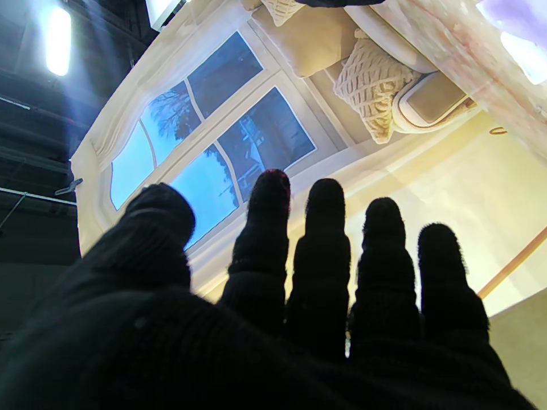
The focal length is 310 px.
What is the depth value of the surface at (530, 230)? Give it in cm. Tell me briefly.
That's 45.0cm.
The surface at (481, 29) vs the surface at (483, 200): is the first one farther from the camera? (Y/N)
N
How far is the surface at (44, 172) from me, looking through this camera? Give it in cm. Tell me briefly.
285.2cm from the camera.
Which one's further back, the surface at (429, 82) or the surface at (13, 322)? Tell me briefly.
The surface at (13, 322) is farther.
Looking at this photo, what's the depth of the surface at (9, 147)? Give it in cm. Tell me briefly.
265.5cm from the camera.
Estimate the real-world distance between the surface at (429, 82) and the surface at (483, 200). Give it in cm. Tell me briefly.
Best guess: 27.2cm.
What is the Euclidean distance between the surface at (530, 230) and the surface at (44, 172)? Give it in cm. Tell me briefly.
Best guess: 338.8cm.
